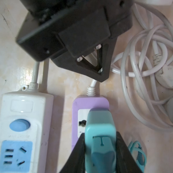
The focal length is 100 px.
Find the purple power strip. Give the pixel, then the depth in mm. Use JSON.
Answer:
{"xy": [75, 107], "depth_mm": 126}

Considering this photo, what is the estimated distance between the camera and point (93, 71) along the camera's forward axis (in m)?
0.119

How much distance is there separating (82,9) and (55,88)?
4.98 inches

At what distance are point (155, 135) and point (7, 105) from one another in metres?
0.222

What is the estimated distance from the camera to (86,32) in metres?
0.056

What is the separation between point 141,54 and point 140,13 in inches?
3.48

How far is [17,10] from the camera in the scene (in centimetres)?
16.3

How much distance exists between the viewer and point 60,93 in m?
0.159

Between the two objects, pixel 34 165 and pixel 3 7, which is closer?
pixel 34 165

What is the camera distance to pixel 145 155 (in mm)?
147

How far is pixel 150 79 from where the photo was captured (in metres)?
0.151

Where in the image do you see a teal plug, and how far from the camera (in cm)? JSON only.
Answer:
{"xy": [100, 127], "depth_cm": 7.8}

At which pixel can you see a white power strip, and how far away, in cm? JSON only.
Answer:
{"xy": [25, 119], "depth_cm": 13.2}

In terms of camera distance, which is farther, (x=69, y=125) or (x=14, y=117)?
(x=69, y=125)

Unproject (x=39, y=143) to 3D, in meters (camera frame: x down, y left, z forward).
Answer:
(0.064, 0.055, 0.131)

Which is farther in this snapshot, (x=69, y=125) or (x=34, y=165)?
(x=69, y=125)

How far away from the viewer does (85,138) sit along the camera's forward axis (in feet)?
0.263

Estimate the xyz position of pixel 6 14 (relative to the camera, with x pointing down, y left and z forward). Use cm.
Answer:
(-10.3, 12.0, 16.3)

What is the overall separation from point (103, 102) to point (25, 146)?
10.5cm

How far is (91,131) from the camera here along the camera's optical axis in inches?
3.07
